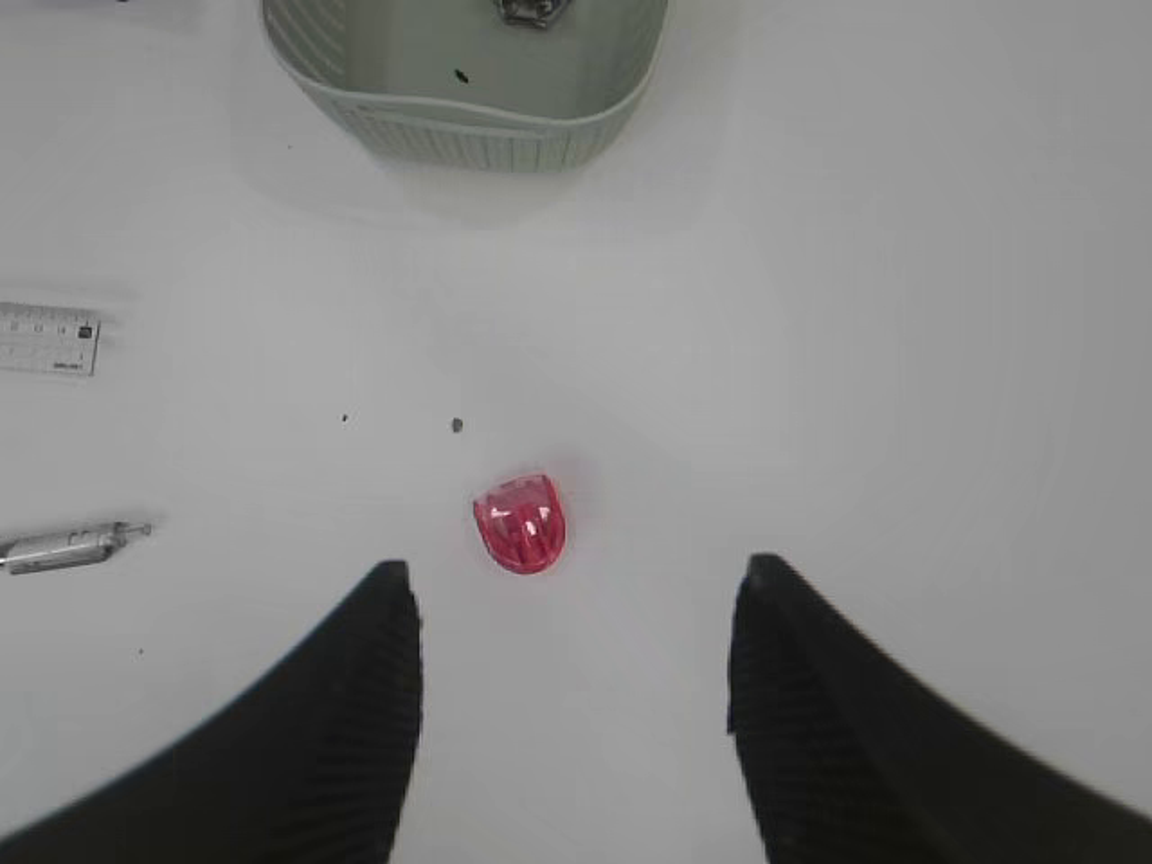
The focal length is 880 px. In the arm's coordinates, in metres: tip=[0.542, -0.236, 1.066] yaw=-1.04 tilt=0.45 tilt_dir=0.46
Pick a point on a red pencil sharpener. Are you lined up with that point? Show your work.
Red pencil sharpener: at (524, 526)
Spot straight below the gripper: (538, 467)
Gap right in the picture ≈ -0.007 m
Gap up in the picture ≈ -0.025 m
Picture right, in the arm's axes = (cos(yaw), sin(yaw)) = (cos(-1.04), sin(-1.04)) = (0.506, -0.862)
Picture up, in the arm's axes = (-sin(yaw), cos(yaw)) = (0.862, 0.506)
Move = gap right × picture right + gap up × picture up = -0.007 × (0.506, -0.862) + (-0.025) × (0.862, 0.506) = (-0.025, -0.007) m
Goal = tip + move = (0.542, -0.236) + (-0.025, -0.007) = (0.517, -0.243) m
Distance to move = √((-0.025)² + (-0.007)²) = 0.026 m
Lined up (within 0.02 m)? 0.026 ≥ 0.02, so no
